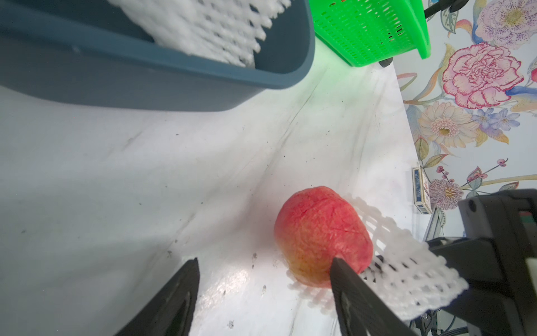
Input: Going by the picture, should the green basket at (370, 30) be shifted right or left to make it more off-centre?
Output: right
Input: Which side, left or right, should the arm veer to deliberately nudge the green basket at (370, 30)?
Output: right
